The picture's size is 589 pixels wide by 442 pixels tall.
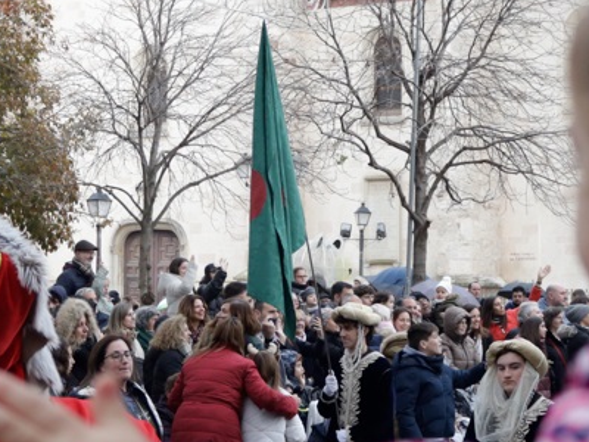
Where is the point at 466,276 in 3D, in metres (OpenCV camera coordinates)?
(5.19, 1.67, 41.03)

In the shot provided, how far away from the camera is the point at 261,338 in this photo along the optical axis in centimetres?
1359

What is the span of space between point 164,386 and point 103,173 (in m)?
29.9

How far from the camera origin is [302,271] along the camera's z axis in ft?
72.2

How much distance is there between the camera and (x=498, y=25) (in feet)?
104

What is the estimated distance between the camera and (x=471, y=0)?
1276 inches

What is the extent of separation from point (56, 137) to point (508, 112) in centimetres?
1124

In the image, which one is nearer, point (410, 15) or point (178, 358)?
point (178, 358)

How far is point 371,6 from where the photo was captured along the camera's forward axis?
3268 centimetres

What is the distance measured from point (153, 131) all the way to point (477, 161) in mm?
9355

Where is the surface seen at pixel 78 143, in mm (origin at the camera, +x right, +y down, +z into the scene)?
(-5567, -1993, 33961)

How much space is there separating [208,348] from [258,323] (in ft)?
5.22

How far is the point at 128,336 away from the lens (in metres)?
12.0

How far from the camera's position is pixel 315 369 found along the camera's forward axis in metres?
14.4

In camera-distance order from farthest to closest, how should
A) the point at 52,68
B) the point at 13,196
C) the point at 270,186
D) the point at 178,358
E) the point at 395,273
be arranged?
the point at 52,68, the point at 395,273, the point at 13,196, the point at 178,358, the point at 270,186

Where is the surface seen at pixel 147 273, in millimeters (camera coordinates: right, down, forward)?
(-3518, 1258, 31791)

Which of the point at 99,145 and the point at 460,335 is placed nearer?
the point at 460,335

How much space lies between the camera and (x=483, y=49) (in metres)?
31.5

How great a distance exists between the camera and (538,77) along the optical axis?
32.2 meters

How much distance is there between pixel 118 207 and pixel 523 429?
35.3 metres

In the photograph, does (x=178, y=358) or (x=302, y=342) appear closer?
(x=178, y=358)

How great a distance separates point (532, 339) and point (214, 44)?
80.5ft

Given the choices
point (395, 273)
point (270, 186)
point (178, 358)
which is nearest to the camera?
point (270, 186)
